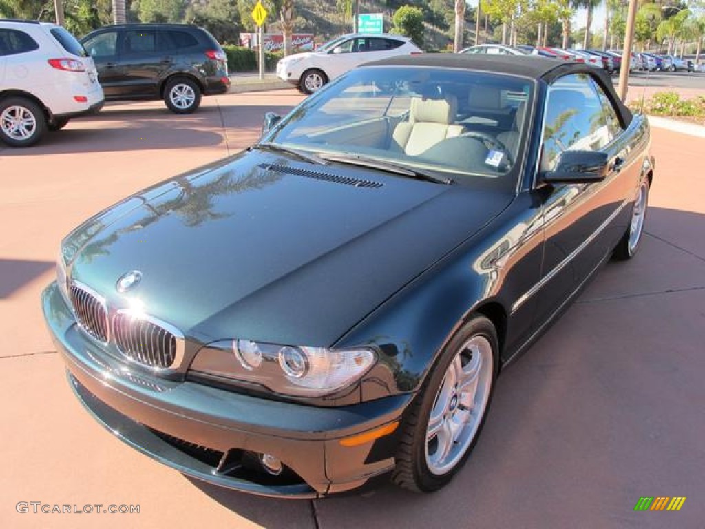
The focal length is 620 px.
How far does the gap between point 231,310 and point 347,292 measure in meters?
0.40

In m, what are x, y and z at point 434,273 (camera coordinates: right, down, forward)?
(0.30, 0.03, 2.29)

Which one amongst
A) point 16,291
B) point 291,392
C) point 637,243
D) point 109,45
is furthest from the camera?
point 109,45

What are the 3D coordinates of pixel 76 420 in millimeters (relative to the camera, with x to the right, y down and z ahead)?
(-1294, 732, 2900)

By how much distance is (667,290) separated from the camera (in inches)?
178

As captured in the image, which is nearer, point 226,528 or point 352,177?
point 226,528

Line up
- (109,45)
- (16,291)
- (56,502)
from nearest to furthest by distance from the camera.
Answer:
1. (56,502)
2. (16,291)
3. (109,45)

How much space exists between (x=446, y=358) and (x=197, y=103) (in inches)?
464

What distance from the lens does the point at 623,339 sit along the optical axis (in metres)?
3.78

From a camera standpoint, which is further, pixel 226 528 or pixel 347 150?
pixel 347 150

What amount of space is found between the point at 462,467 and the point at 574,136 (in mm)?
2089

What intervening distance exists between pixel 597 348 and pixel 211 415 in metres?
2.54

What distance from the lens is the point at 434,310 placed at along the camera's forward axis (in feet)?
7.13

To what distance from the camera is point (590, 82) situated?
418 cm

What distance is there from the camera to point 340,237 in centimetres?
248

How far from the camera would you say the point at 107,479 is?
8.32 ft

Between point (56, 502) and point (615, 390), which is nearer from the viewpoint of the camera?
point (56, 502)

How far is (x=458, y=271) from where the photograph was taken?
7.73 ft

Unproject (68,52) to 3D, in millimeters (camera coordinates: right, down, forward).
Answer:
(-4265, -3190, 9281)

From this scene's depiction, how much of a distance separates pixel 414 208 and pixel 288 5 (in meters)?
29.7

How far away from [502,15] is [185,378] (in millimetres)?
44077

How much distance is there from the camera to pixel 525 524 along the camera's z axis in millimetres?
2359

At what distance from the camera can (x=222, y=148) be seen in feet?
30.1
